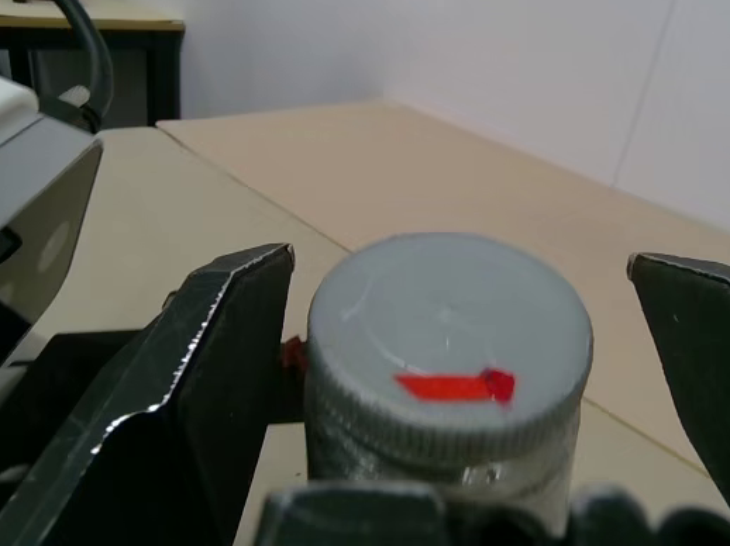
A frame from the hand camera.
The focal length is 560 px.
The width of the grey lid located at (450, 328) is 42mm.
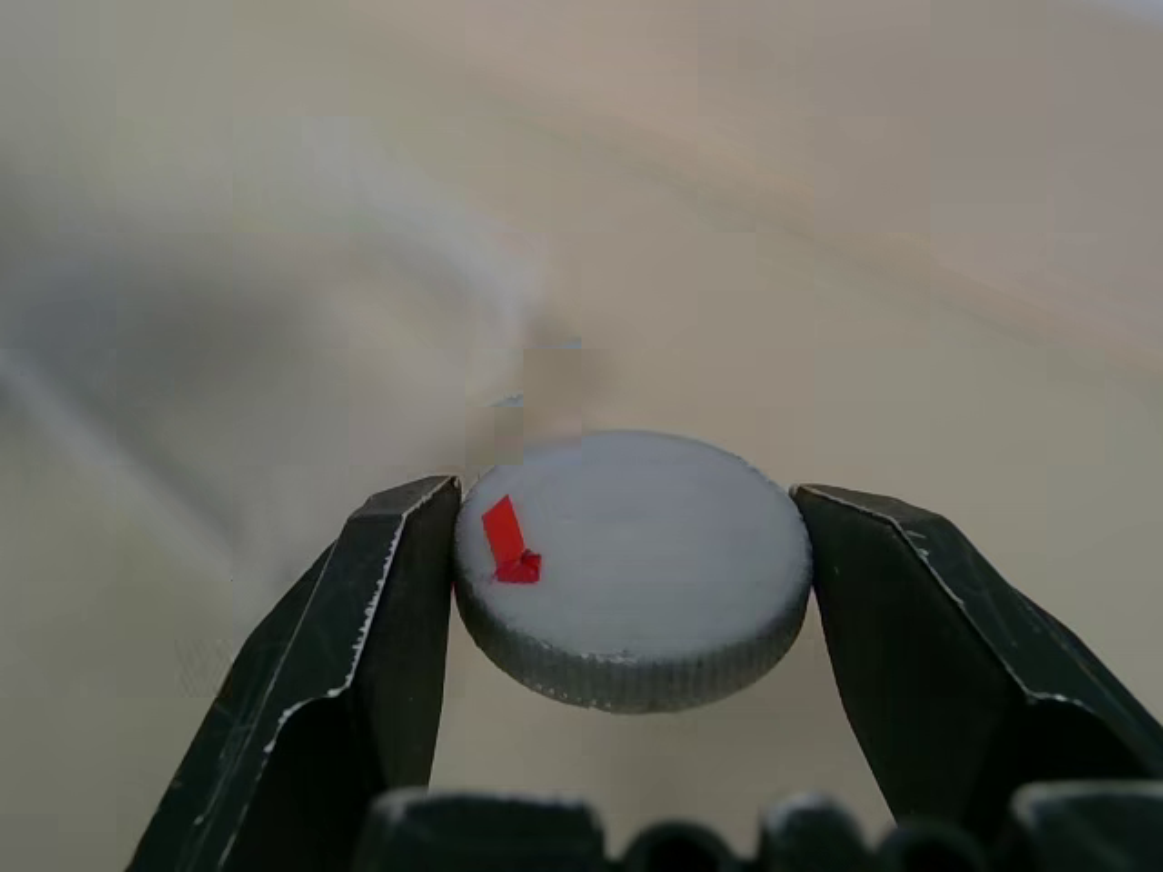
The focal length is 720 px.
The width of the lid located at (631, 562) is 43mm.
